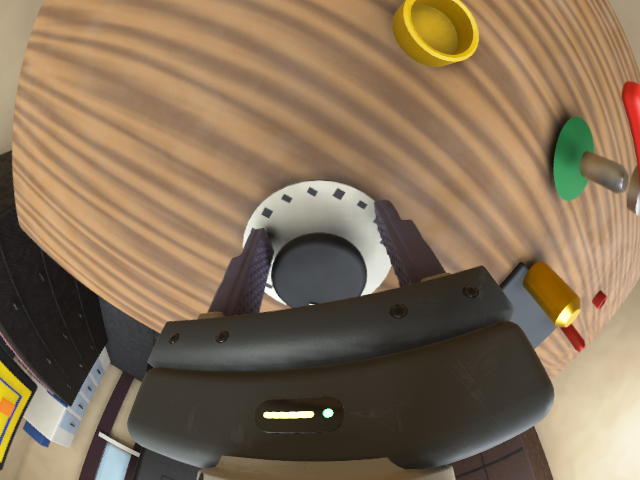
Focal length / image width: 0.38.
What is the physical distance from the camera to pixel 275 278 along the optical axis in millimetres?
143

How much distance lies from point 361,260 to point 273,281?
0.055 meters

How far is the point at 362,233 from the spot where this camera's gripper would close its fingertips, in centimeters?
3.0

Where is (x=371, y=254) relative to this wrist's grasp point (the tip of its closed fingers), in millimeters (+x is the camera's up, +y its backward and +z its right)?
(-18, -18, 36)

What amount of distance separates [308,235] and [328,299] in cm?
4.5

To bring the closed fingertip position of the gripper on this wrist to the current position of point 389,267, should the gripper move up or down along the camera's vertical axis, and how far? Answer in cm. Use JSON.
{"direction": "down", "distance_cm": 2.8}

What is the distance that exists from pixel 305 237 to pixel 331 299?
45 mm

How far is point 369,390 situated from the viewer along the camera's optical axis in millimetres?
41

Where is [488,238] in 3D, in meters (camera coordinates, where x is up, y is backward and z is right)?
(0.001, -0.172, 0.144)

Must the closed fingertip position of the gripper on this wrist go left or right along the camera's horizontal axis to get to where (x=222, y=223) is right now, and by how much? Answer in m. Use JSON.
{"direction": "left", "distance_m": 0.071}

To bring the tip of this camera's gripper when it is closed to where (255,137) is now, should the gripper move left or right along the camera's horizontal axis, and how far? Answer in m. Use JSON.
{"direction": "left", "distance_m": 0.040}

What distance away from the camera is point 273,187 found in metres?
0.152

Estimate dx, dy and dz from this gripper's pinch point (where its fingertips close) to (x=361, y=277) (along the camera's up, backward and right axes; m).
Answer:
(-0.030, 0.010, 0.024)

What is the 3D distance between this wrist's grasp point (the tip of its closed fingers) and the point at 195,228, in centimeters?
9.6

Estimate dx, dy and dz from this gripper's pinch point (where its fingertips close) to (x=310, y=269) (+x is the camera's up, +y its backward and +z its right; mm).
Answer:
(-25, 13, -6)

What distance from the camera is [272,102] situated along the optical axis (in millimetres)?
126

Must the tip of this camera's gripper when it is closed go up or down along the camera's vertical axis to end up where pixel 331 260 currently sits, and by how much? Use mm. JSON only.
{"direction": "down", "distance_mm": 19}

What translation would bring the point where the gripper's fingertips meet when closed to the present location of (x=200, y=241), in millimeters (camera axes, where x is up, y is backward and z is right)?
(-9, -19, -93)

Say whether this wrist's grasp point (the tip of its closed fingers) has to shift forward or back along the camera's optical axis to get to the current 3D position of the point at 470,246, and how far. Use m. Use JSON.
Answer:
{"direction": "forward", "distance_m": 0.023}

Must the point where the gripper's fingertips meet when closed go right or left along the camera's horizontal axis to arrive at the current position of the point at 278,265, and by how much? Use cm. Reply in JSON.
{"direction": "left", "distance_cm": 2.5}
